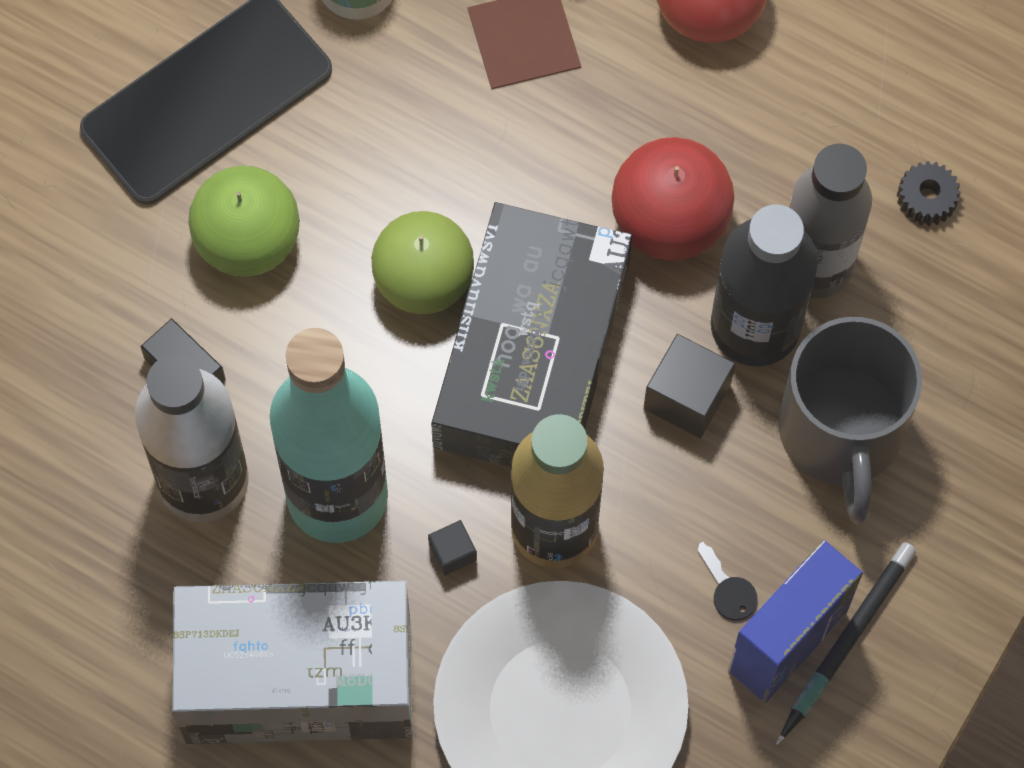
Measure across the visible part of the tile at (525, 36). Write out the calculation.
Actual size ≈ 5.8 cm
Opposite edges: (479, 48), (568, 26)
Size in pixels = √((568 - 479)² + (48 - 26)²) = 92 px
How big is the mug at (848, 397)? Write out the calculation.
Actual size ≈ 10.3 cm
Opposite edges: (816, 478), (879, 322)
Size in pixels = √((879 - 816)² + (478 - 322)²) = 168 px
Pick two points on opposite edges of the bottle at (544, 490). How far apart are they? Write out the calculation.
Actual size ≈ 5.0 cm
Opposite edges: (511, 488), (601, 494)
Size in pixels = √((601 - 511)² + (494 - 488)²) = 90 px
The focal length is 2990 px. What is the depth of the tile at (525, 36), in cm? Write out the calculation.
Distance from the camera = focal length × actual size / size in pixels = 2990 × 5.8 / 92 = 188.5 cm
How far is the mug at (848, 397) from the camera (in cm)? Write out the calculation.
Distance from the camera = focal length × actual size / size in pixels = 2990 × 10.3 / 168 = 183.3 cm
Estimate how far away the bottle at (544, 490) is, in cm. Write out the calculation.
Distance from the camera = focal length × actual size / size in pixels = 2990 × 5.0 / 90 = 166.1 cm
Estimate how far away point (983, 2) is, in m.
1.88
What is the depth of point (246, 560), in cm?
174.7
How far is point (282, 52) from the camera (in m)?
1.85
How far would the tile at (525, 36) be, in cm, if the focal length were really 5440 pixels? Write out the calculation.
Distance from the camera = focal length × actual size / size in pixels = 5440 × 5.8 / 92 = 343.0 cm
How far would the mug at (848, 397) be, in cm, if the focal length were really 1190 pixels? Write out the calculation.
Distance from the camera = focal length × actual size / size in pixels = 1190 × 10.3 / 168 = 73.0 cm
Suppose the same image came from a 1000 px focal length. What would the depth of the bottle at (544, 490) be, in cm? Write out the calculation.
Distance from the camera = focal length × actual size / size in pixels = 1000 × 5.0 / 90 = 55.6 cm
